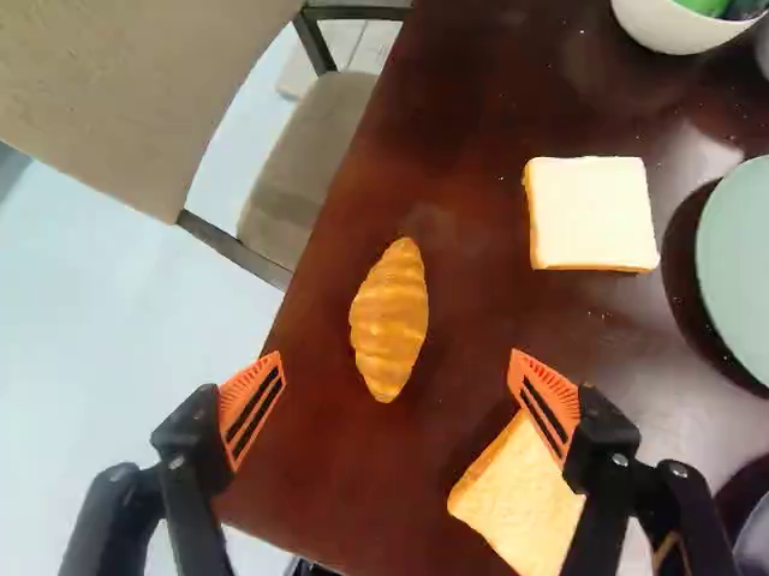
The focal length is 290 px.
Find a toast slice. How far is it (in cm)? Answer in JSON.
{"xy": [529, 497], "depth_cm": 23.2}
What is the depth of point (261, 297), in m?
1.012
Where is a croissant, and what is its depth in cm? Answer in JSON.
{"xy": [391, 319], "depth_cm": 22.8}
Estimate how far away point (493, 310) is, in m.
0.274
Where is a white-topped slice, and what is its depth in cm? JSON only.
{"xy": [589, 215], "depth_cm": 26.9}
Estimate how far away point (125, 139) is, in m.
0.345
